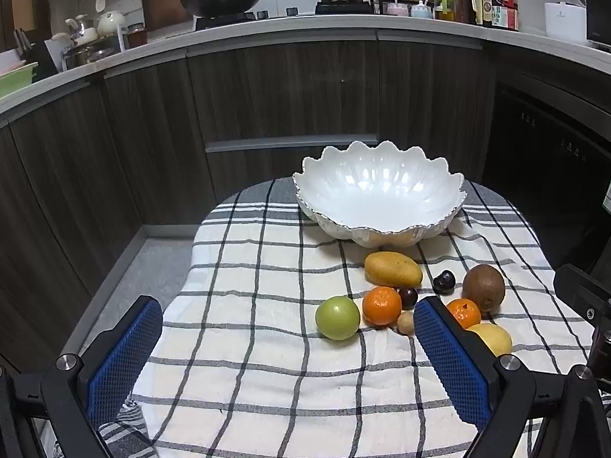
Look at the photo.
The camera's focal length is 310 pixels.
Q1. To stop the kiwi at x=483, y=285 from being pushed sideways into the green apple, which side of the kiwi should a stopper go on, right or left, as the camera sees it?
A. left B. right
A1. A

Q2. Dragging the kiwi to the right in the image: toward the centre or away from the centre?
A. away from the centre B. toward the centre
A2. A

